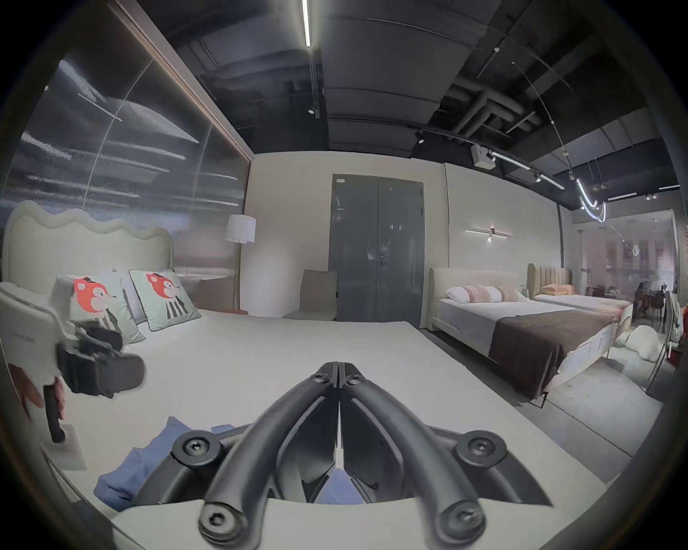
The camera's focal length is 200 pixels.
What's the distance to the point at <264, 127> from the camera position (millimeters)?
2834 millimeters.
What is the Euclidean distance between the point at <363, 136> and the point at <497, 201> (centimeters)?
272.8 centimeters.
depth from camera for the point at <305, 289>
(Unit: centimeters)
207.3 centimeters.
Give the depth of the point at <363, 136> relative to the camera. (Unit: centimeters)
249.6 centimeters.
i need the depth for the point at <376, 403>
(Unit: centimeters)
7.2 centimeters.
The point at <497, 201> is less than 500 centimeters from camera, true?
Yes.
